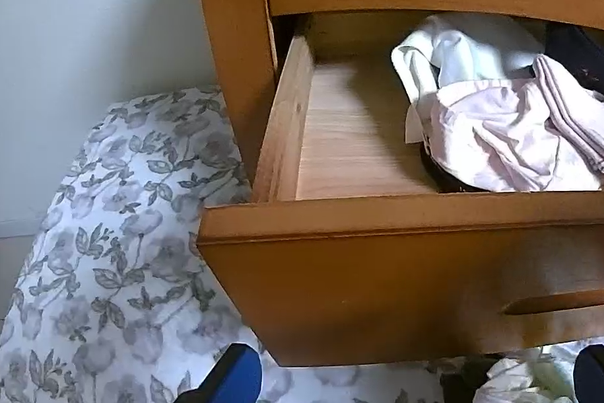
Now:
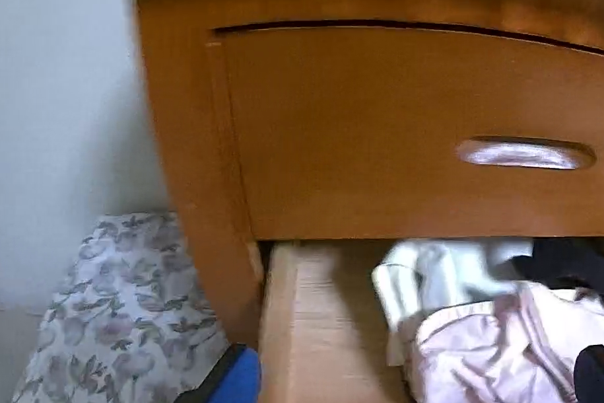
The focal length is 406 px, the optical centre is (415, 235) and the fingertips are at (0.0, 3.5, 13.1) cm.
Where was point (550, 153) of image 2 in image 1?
out of view
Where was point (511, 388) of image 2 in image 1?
[536, 154]
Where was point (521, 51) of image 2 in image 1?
out of view
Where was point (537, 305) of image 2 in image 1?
[555, 78]
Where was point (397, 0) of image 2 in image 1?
out of view
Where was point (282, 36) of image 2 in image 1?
out of view
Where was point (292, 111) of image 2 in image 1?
out of view
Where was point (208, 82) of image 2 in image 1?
out of view
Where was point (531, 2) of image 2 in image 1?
out of view
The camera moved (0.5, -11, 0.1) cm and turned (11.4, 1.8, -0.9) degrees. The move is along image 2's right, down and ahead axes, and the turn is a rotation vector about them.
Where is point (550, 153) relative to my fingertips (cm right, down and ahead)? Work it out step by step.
Match in image 1: out of view, so can't triangulate
Depth ~ 25.3 cm
Right of the camera ~ 8.9 cm
Down from the camera ~ -5.4 cm
Offset = (right, down, depth) - fingertips = (8.9, -5.4, 25.3) - (0.0, 3.5, 13.1) = (8.9, -8.9, 12.2) cm
Between the fingers? no
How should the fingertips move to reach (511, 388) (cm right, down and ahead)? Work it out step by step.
Match in image 1: (536, 154)
Lens distortion: too large to triangulate
Depth ~ 27.1 cm
Right of the camera ~ 6.9 cm
Down from the camera ~ 10.9 cm
Offset = (right, down, depth) - fingertips = (6.9, 10.9, 27.1) - (0.0, 3.5, 13.1) = (6.9, 7.4, 14.0) cm
Between the fingers? no
